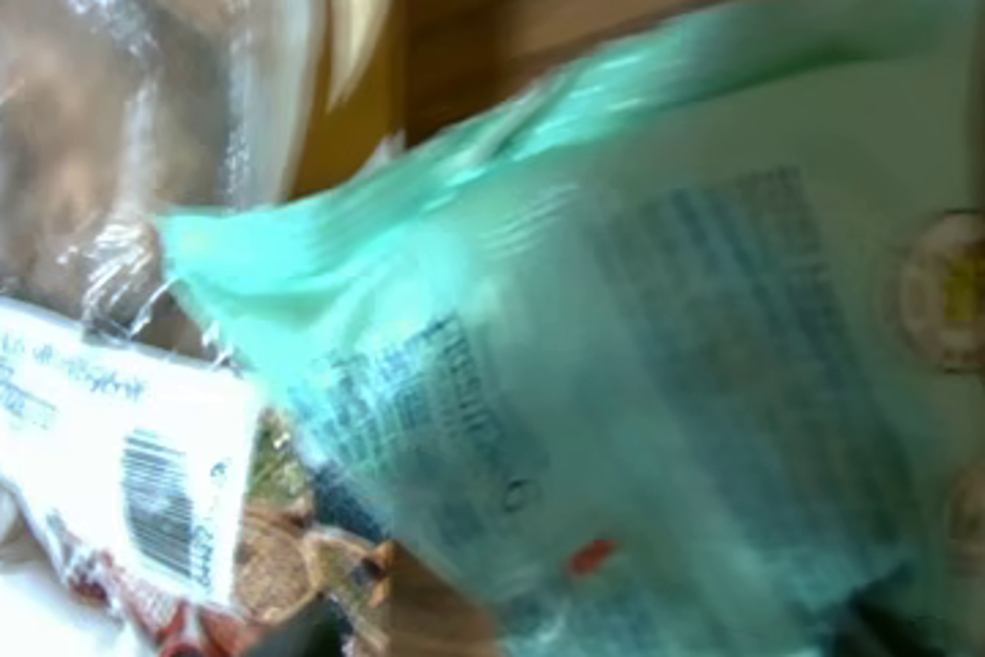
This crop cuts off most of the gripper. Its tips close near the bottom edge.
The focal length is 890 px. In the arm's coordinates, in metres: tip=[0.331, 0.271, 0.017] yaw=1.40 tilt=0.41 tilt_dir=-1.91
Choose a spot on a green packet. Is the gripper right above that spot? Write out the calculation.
Green packet: pixel (614, 329)
Where the gripper would land: (584, 652)
Offset right in the picture ≈ 0.005 m
Offset up in the picture ≈ 0.039 m
Picture right, in the arm's axes = (cos(yaw), sin(yaw)) = (cos(1.40), sin(1.40)) = (0.170, 0.985)
Picture up, in the arm's axes = (-sin(yaw), cos(yaw)) = (-0.985, 0.170)
Move = offset right * picture right + offset up * picture up = 0.005 * (0.170, 0.985) + 0.039 * (-0.985, 0.170) = (-0.038, 0.012) m
New position = tip + move = (0.331, 0.271) + (-0.038, 0.012) = (0.293, 0.283) m
Length of the move = sqrt((-0.038)^2 + 0.012^2) = 0.040 m
Lined up (within 0.02 m)? 0.040 >= 0.02, so no
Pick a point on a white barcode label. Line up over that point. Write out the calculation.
White barcode label: pixel (110, 425)
Where the gripper would land: (584, 652)
Offset right in the picture ≈ -0.072 m
Offset up in the picture ≈ 0.011 m
Picture right, in the arm's axes = (cos(yaw), sin(yaw)) = (cos(1.40), sin(1.40)) = (0.170, 0.985)
Picture up, in the arm's axes = (-sin(yaw), cos(yaw)) = (-0.985, 0.170)
Move = offset right * picture right + offset up * picture up = -0.072 * (0.170, 0.985) + 0.011 * (-0.985, 0.170) = (-0.023, -0.069) m
New position = tip + move = (0.331, 0.271) + (-0.023, -0.069) = (0.308, 0.202) m
Length of the move = sqrt((-0.023)^2 + (-0.069)^2) = 0.073 m
Lined up to begin with (within 0.02 m)? 0.073 >= 0.02, so no
